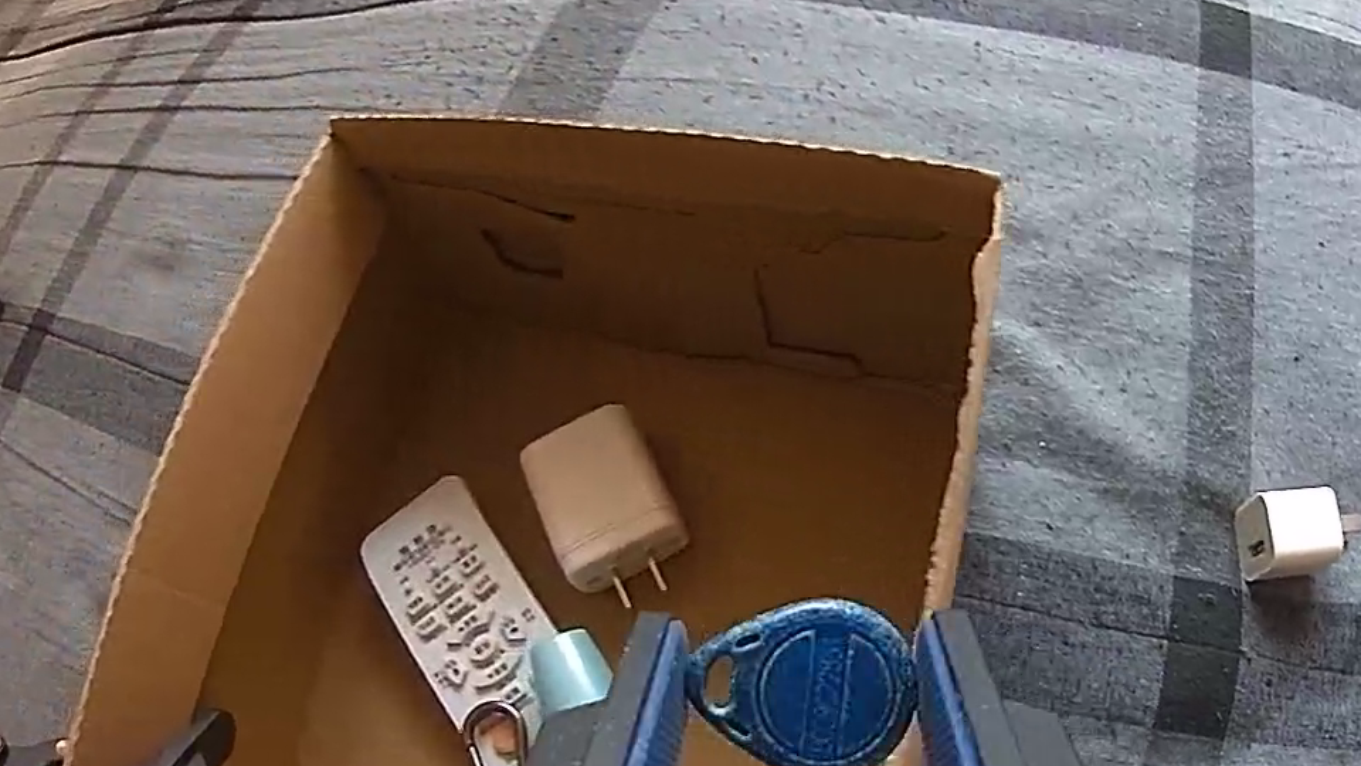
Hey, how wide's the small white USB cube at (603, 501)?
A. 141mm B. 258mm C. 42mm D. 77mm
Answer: C
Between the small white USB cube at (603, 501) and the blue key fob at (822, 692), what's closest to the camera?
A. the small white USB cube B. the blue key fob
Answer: B
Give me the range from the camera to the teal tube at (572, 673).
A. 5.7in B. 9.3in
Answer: B
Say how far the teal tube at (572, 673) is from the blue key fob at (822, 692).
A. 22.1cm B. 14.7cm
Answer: B
